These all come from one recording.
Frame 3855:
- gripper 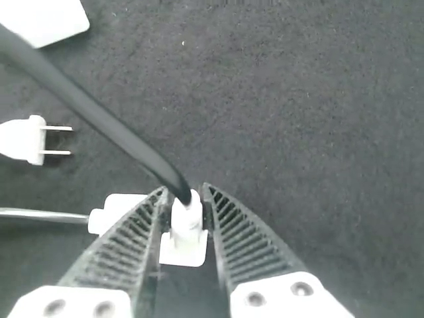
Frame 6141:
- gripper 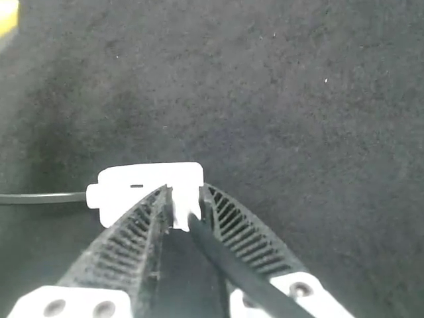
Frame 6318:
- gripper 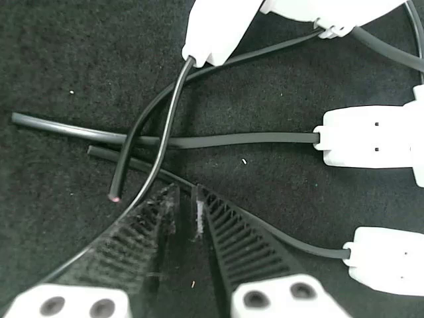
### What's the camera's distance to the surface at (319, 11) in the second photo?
The depth is 17.2 centimetres.

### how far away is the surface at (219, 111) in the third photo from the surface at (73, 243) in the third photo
I'd say 8.8 centimetres.

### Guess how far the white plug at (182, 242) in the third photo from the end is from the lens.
Roughly 12.1 centimetres from the viewpoint.

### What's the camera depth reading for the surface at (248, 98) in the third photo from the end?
Around 17.2 centimetres.

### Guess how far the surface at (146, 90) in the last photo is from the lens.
I'd estimate 13.6 centimetres.

